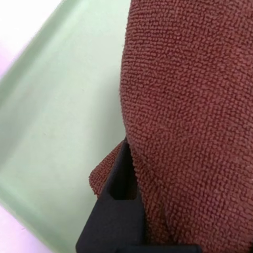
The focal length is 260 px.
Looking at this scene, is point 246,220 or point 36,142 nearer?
point 246,220

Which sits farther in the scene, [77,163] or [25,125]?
[25,125]

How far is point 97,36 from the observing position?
0.223 meters

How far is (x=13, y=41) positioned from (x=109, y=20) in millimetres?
95

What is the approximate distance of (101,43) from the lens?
0.220 meters

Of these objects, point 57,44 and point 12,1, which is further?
point 12,1

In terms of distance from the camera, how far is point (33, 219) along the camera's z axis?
8.07 inches

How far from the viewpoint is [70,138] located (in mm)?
208

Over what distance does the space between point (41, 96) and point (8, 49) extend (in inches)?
2.54

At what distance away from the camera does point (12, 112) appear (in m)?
0.230

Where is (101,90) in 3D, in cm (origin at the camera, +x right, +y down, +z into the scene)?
(-1.9, -2.8, 20.9)

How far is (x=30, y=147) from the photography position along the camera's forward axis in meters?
0.217

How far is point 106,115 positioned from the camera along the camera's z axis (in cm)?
20.3

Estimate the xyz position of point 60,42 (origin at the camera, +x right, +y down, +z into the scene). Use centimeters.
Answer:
(-5.6, -7.3, 23.3)

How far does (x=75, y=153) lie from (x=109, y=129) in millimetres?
32

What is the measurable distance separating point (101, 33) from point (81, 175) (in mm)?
119

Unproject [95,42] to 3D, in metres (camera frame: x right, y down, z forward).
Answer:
(-0.025, -0.070, 0.222)

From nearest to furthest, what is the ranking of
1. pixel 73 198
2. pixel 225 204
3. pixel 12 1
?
pixel 225 204
pixel 73 198
pixel 12 1

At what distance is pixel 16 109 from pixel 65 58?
0.059m

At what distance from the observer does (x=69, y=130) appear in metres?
0.210

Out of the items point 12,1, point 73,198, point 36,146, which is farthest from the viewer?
point 12,1

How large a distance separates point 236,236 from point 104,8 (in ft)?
0.707

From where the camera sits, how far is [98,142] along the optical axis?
7.86 inches
